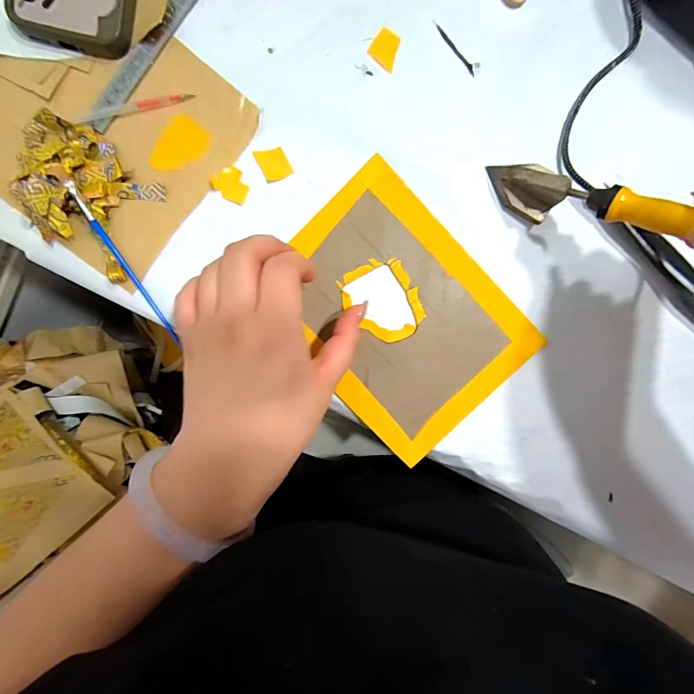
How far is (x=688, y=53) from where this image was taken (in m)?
0.27

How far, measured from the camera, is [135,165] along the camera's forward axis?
0.26 metres

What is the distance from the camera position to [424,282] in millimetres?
280

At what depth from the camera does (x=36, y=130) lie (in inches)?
10.19

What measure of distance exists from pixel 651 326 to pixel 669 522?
0.17 m

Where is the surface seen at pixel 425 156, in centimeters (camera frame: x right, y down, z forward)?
(5.9, -14.4, 27.4)

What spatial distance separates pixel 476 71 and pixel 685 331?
256mm

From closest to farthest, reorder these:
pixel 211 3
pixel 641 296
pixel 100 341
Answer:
pixel 211 3
pixel 641 296
pixel 100 341

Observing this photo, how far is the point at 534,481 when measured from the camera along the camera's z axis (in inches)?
11.84

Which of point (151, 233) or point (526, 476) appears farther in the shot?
point (526, 476)

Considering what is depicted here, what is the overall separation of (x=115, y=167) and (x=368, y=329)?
218 millimetres

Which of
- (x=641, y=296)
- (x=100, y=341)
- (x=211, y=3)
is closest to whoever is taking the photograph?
(x=211, y=3)

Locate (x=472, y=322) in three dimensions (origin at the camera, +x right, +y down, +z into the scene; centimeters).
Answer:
(9.8, -1.9, 28.3)

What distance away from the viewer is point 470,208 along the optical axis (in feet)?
0.92

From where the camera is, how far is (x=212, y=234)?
0.27 meters

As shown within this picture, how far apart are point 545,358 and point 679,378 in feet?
0.36

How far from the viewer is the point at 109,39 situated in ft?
0.82

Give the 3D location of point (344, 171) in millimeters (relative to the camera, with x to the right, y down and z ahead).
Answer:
(-2, -132, 273)

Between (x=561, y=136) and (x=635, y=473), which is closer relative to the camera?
(x=561, y=136)

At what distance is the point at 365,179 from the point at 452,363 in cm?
15.7

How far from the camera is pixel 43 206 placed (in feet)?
0.80

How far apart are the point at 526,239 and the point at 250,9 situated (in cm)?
26.2

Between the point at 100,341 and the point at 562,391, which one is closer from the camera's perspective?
the point at 562,391
